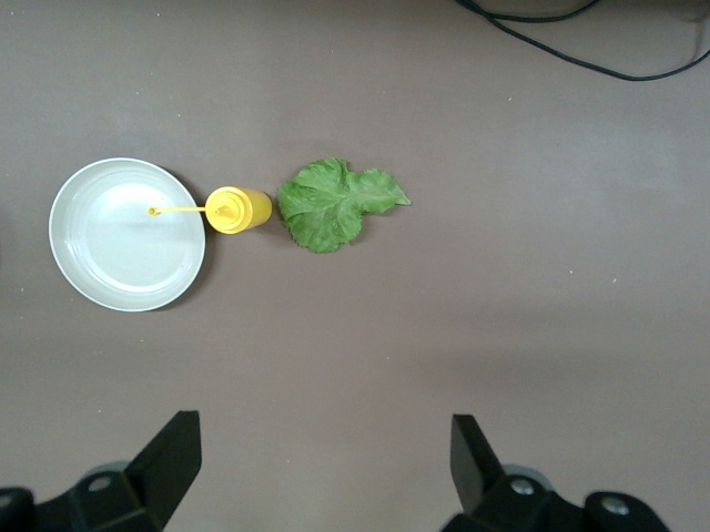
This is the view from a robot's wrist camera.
the leaf at pixel (324,202) distance (gripper tips): 42 cm.
